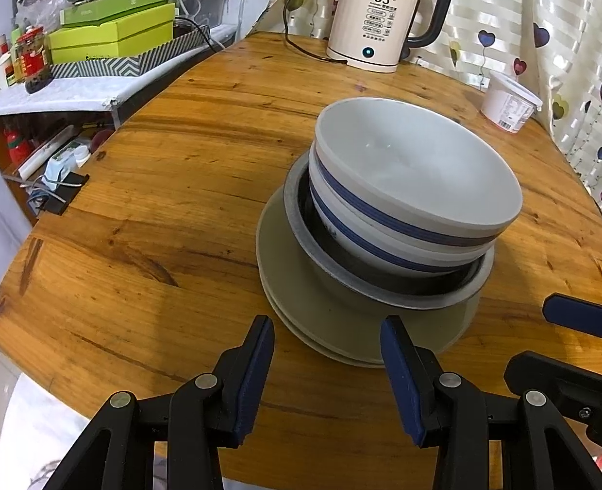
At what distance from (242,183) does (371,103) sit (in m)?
0.127

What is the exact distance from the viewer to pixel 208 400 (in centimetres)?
7.1

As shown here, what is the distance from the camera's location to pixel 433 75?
54.3 cm

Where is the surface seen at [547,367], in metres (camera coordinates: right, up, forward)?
(0.091, -0.046, 0.075)

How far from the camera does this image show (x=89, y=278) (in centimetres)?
17.4

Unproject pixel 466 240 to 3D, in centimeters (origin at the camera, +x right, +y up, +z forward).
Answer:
(6.5, 0.2, 10.5)

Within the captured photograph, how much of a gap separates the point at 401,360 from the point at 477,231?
5.8 centimetres

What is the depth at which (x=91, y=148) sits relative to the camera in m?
0.576

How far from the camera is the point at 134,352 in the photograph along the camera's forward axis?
0.151 meters

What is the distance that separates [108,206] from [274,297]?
17.4cm

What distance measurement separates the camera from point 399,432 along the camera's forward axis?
0.463 feet

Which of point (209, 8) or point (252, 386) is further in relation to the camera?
point (209, 8)

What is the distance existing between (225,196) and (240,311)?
10.1cm

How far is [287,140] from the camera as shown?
0.290 meters

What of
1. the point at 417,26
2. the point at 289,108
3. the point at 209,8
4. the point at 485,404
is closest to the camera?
the point at 485,404

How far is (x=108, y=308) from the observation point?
0.164 meters

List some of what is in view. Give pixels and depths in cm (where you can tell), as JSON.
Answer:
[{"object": "white tub", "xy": [509, 103], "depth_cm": 38.5}, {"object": "white electric kettle", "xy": [375, 23], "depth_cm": 39.7}, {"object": "round wooden table", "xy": [157, 212], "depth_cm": 21.6}, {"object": "curtain", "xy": [593, 43]}]

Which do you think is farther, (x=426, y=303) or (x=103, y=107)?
(x=103, y=107)
